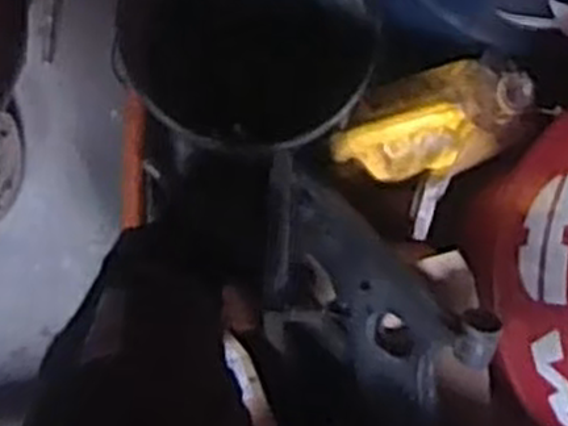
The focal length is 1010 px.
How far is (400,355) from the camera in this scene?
1.239m

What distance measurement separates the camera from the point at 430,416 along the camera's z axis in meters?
1.248

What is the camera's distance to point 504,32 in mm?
1242

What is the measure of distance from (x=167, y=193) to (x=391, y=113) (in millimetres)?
354

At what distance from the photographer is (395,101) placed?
1.273 meters

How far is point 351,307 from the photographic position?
4.149 feet

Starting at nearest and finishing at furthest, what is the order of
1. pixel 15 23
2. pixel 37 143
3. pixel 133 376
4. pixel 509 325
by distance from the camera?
pixel 15 23 → pixel 509 325 → pixel 133 376 → pixel 37 143

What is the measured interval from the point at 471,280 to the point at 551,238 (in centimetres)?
21.2

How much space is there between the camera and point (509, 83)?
1.257 m

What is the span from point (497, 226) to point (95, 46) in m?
0.666

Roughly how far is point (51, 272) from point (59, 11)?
388mm

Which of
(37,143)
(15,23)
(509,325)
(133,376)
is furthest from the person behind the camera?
(37,143)

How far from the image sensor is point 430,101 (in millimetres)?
1245

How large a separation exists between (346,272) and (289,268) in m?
0.072

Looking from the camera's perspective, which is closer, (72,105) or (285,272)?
(285,272)

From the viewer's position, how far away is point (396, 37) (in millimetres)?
1357

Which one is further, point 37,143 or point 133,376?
point 37,143

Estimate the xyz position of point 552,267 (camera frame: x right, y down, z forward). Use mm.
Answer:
(280, 57, 1043)

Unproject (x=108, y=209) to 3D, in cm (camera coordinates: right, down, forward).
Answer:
(-26.0, -0.5, 151.0)

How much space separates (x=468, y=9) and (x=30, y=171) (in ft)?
2.156

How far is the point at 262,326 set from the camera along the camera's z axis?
4.229ft

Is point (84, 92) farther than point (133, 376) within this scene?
Yes

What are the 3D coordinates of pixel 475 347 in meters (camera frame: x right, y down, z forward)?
(0.220, 0.155, 1.159)
